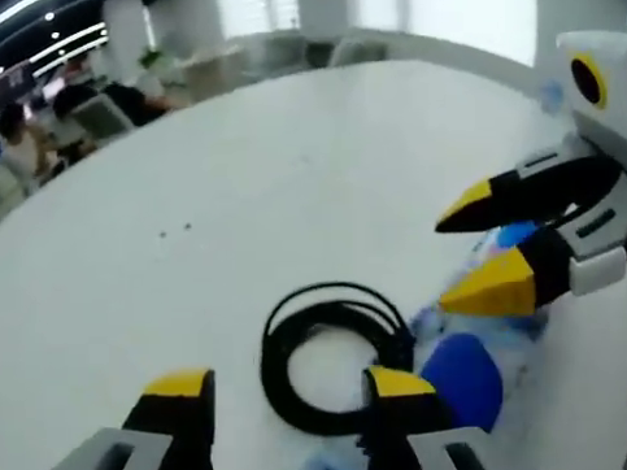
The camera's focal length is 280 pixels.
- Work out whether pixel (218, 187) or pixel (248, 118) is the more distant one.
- That's pixel (248, 118).
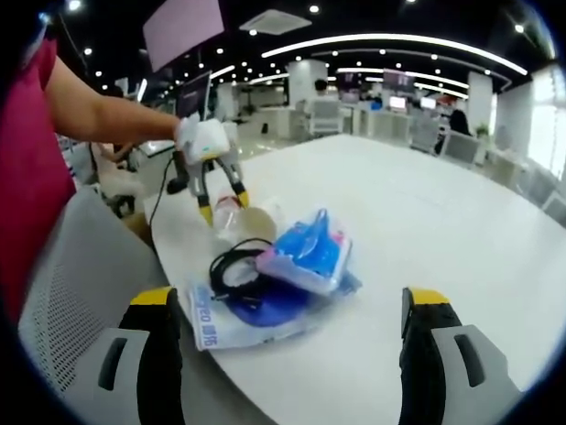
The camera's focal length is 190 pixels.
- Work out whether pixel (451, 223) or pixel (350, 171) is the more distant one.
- That's pixel (350, 171).
